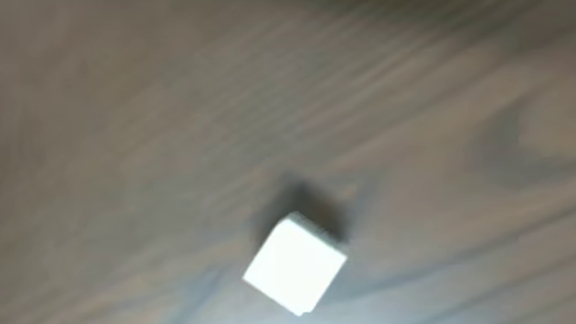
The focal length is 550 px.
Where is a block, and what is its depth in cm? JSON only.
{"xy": [296, 264], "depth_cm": 22.8}
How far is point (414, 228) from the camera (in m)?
0.251
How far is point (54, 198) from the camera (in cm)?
26.9
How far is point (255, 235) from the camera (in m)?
0.260
